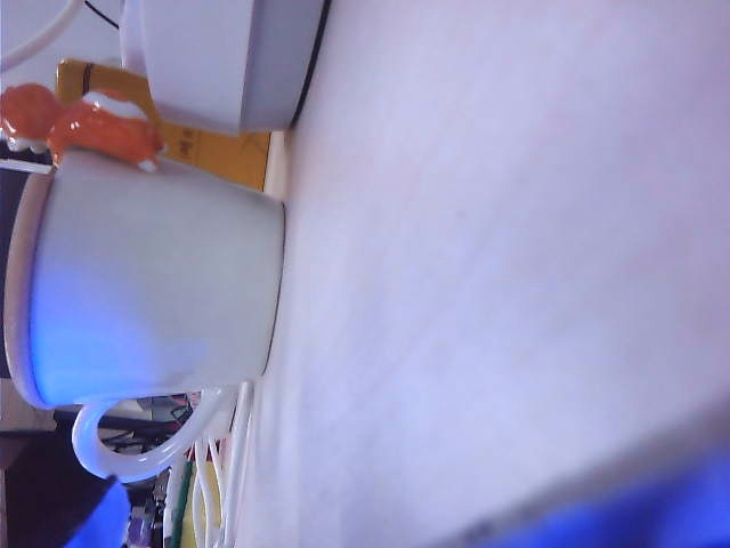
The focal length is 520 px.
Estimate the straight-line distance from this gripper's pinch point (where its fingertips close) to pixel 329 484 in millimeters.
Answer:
11

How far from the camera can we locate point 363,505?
0.220ft

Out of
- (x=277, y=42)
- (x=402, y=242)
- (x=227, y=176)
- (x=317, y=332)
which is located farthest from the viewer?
(x=227, y=176)

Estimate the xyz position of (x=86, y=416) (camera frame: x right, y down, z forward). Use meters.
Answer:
(-0.113, 0.057, 0.206)

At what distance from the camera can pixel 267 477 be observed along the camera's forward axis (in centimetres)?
16.0

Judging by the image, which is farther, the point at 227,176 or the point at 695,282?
the point at 227,176

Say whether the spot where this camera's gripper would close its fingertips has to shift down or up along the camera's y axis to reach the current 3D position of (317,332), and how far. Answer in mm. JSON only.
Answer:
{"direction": "up", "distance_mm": 24}

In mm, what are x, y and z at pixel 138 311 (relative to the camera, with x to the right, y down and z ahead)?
(-75, 12, 167)

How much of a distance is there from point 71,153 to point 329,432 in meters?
0.134

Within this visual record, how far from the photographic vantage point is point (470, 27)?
52 millimetres

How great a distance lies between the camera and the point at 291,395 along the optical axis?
134mm

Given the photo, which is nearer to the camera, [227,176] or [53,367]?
[53,367]

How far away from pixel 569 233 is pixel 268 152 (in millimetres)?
341

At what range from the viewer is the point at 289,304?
0.525ft

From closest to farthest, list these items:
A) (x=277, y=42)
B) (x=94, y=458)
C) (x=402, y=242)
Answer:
(x=402, y=242) → (x=277, y=42) → (x=94, y=458)

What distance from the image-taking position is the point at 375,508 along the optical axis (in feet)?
0.204

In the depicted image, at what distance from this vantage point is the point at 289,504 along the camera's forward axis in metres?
0.119

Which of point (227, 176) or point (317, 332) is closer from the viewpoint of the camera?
point (317, 332)

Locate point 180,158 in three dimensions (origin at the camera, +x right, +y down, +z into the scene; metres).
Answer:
(-0.128, -0.076, 0.349)

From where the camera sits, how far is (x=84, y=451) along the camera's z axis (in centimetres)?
20.8

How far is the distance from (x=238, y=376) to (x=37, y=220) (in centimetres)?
8.6

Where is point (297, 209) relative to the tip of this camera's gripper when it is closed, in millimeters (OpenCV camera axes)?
(-15, -58, 74)

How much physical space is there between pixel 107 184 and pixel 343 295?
11.3cm

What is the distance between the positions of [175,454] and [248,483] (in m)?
0.033

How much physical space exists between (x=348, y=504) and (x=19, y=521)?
5.114 ft

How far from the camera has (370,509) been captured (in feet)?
0.211

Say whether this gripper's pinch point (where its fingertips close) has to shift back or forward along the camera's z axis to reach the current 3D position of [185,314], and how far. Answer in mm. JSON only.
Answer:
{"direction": "forward", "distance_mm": 78}
